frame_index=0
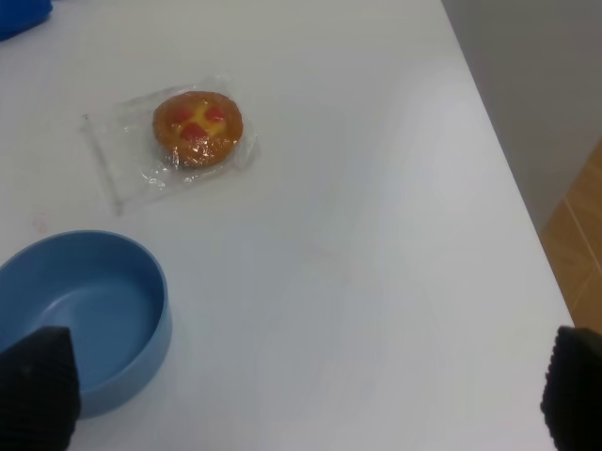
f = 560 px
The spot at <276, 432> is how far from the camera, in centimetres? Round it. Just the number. 35
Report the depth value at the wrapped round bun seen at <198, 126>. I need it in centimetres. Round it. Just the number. 46
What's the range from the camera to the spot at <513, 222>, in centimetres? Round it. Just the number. 45
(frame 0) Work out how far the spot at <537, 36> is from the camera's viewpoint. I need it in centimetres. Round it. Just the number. 78
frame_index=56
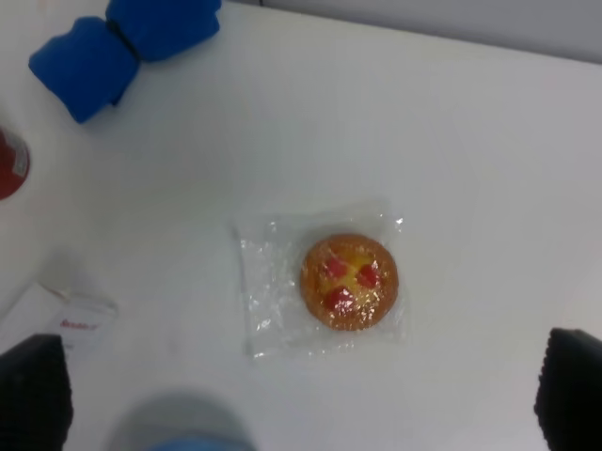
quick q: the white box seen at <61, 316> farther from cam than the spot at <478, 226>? no
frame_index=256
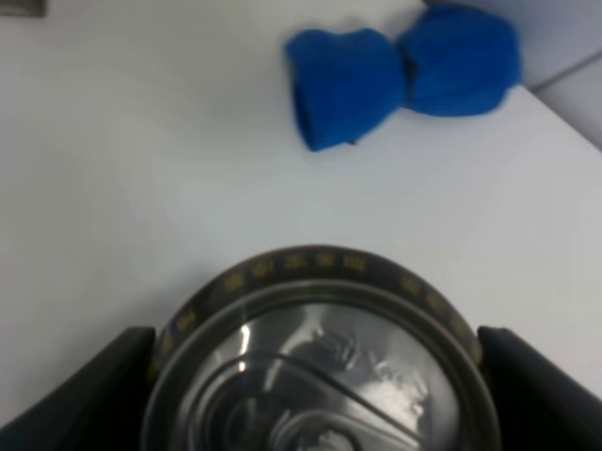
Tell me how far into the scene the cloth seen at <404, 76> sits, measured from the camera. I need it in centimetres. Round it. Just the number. 37
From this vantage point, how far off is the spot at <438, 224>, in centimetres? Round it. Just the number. 42
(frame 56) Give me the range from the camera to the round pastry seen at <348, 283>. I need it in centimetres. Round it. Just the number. 41
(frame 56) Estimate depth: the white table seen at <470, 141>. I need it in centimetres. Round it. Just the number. 47
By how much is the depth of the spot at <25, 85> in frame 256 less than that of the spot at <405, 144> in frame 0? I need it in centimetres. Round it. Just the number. 12
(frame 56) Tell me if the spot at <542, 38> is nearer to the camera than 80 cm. yes
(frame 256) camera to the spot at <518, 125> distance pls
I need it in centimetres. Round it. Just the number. 43
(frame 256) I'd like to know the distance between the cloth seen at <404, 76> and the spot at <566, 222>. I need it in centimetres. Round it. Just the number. 18
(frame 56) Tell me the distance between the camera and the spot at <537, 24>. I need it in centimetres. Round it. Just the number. 45
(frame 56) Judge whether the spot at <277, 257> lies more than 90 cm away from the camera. no
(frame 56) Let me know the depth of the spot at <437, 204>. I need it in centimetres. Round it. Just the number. 45
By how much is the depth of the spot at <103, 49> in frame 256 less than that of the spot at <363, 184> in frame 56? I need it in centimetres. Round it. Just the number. 7
